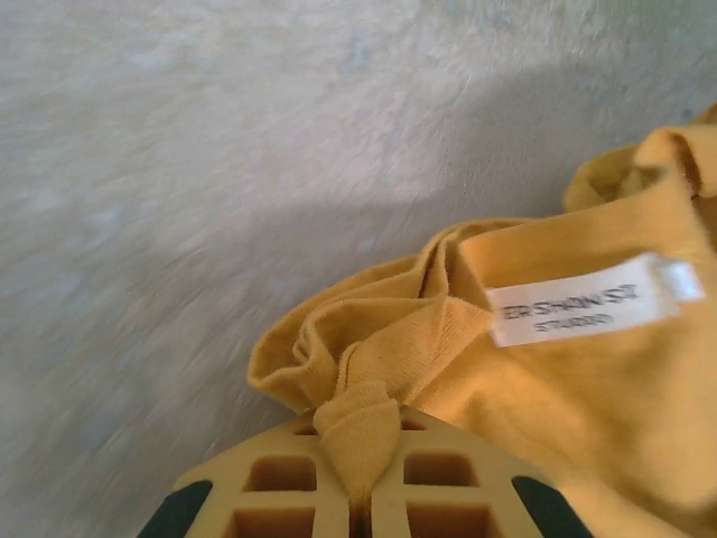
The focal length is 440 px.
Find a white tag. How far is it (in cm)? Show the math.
Location: (577, 311)
Endpoints: (588, 274), (602, 332)
Span in pixels = sqrt((602 - 588)**2 + (332 - 274)**2) = 60 px
Physical span ~ 1.5 cm
Distance = focal length * physical span / span in pixels = 440 * 1.5 / 60 = 11.0 cm
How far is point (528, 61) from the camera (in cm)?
14.3
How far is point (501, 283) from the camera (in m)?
0.116
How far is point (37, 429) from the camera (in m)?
0.085
